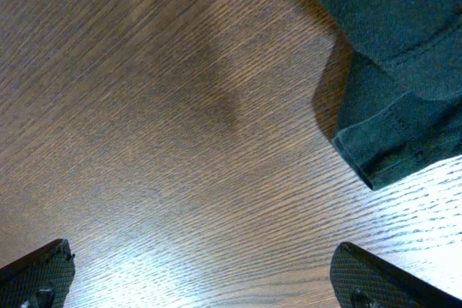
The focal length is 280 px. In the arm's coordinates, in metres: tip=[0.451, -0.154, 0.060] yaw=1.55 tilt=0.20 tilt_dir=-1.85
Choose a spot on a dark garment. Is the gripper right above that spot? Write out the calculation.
Dark garment: pixel (408, 115)
Where the gripper would land: (224, 173)
Gap right in the image ≈ 0.080 m
Gap up in the image ≈ 0.039 m
Image right, in the arm's axes = (cos(yaw), sin(yaw)) = (cos(1.55), sin(1.55)) = (0.021, 1.000)
Image up, in the arm's axes = (-sin(yaw), cos(yaw)) = (-1.000, 0.021)
Move = gap right × image right + gap up × image up = 0.080 × (0.021, 1.000) + 0.039 × (-1.000, 0.021) = (-0.037, 0.081) m
New position = tip + move = (0.451, -0.154) + (-0.037, 0.081) = (0.414, -0.073) m
Distance to move = √((-0.037)² + 0.081²) = 0.089 m
Lined up (within 0.02 m)? 0.089 ≥ 0.02, so no
